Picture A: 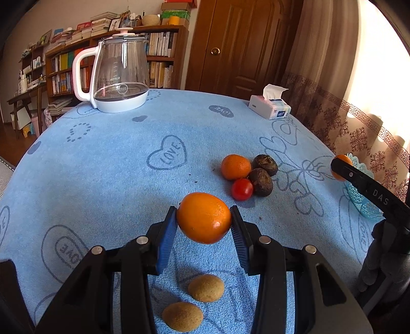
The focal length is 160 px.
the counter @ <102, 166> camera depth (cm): 18
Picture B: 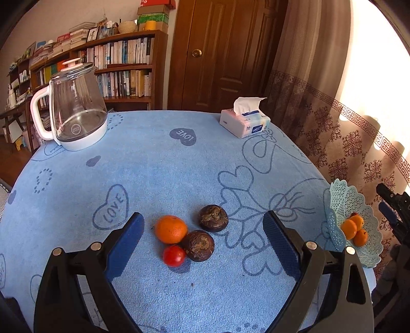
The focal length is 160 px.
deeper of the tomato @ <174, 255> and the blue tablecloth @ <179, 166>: blue tablecloth
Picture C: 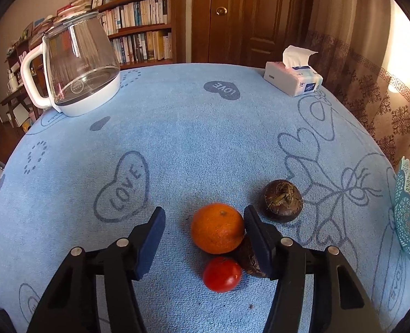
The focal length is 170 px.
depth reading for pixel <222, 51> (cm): 101
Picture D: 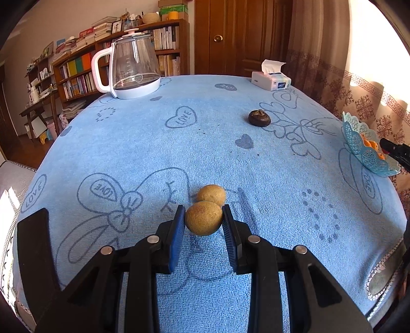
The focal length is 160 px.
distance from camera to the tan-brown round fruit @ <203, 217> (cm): 10
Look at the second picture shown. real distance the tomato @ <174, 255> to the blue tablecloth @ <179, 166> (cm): 17
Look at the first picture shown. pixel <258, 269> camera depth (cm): 6
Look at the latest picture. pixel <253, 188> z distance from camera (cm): 18
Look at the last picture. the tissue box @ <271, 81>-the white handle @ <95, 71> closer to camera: white handle
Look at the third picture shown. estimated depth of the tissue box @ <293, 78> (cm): 27
